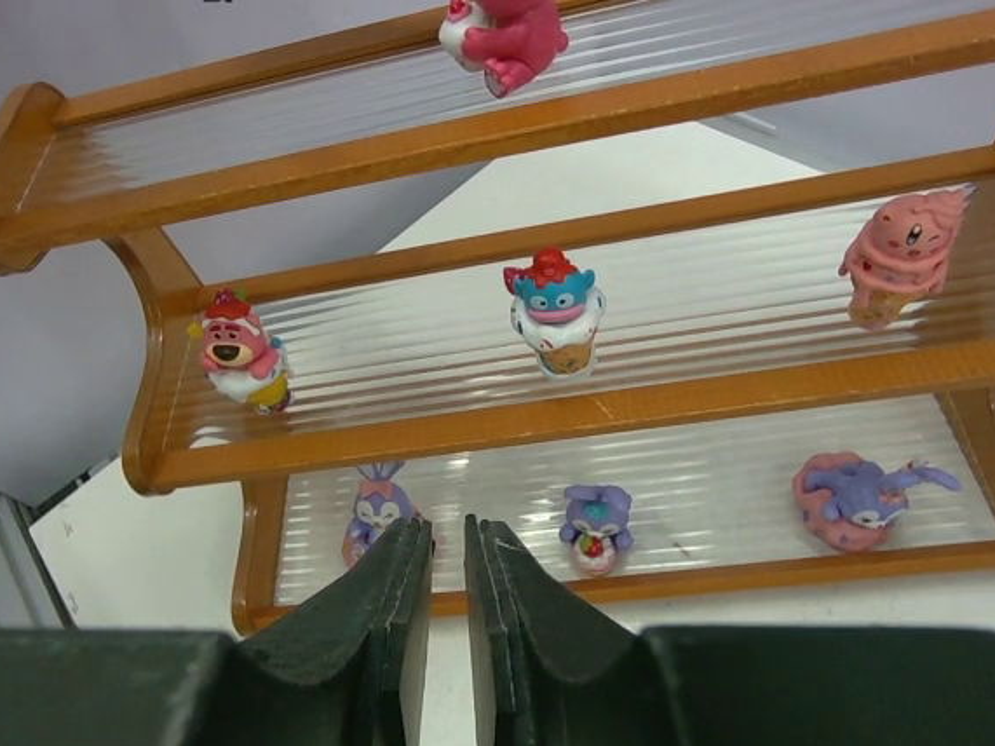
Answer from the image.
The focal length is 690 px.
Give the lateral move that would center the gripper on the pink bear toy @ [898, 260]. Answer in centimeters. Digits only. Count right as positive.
18.7
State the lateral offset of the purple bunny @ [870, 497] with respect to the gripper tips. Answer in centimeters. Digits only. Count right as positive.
23.7
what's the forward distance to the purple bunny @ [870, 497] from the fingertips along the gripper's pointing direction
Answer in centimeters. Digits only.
12.9
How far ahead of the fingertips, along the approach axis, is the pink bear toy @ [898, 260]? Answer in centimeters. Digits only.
14.8
